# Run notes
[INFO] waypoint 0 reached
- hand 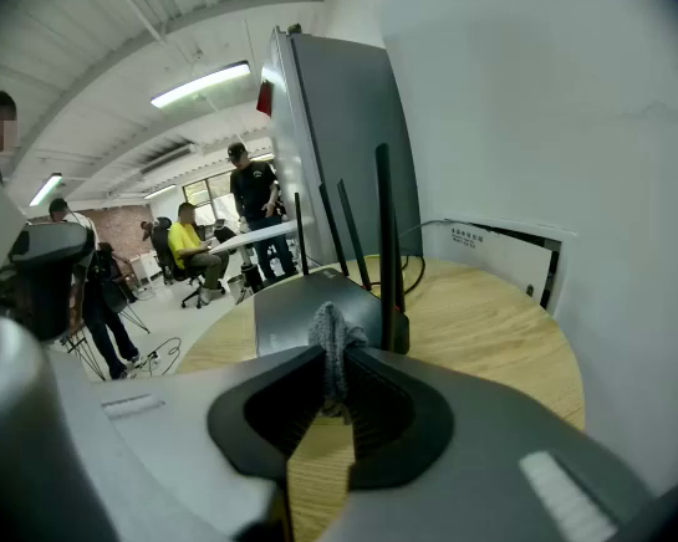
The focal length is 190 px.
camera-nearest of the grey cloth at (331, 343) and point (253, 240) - the grey cloth at (331, 343)
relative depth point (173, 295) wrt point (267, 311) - 89.1 in
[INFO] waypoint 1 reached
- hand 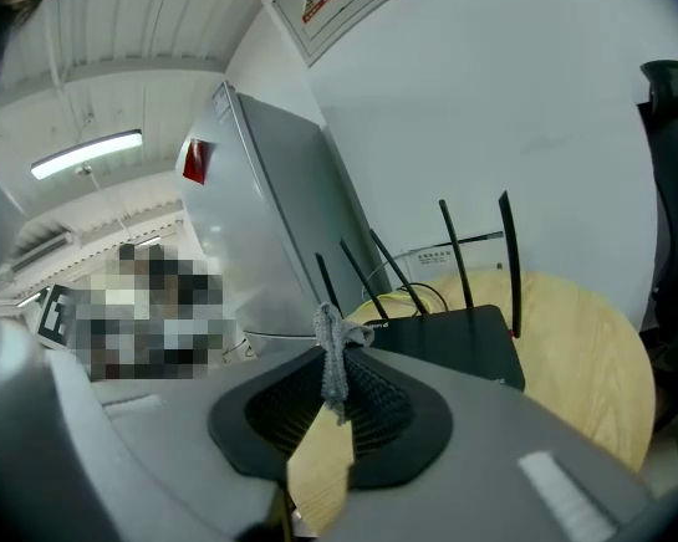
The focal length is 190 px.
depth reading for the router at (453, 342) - 8.9 in
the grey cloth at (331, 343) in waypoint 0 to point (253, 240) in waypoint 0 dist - 44.0 in
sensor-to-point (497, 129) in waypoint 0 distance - 8.5 in
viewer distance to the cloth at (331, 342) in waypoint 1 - 4.1 in
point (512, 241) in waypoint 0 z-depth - 10.1 in
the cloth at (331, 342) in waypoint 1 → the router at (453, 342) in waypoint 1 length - 8.1 in
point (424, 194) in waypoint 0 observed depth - 18.8 in
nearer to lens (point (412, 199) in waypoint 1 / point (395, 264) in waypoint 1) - point (395, 264) in waypoint 1
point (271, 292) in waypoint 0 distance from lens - 13.2 in
